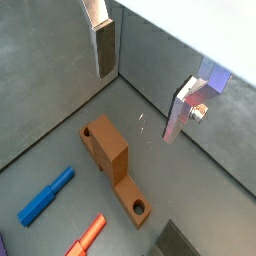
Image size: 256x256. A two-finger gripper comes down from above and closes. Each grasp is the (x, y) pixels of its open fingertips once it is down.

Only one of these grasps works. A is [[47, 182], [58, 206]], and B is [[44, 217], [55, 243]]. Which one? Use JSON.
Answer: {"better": "A", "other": "misses"}

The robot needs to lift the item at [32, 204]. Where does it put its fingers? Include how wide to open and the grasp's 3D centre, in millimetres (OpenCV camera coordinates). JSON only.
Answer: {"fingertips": [[38, 186], [54, 214]], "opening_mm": 55, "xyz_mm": [-141, 95, 280]}

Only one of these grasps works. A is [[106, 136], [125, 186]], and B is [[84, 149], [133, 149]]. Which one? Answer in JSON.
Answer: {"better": "B", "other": "finger_hits_object"}

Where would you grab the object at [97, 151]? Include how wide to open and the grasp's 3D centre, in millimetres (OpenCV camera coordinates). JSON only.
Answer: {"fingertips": [[85, 155], [136, 153]], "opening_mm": 81, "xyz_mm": [-22, 31, 249]}

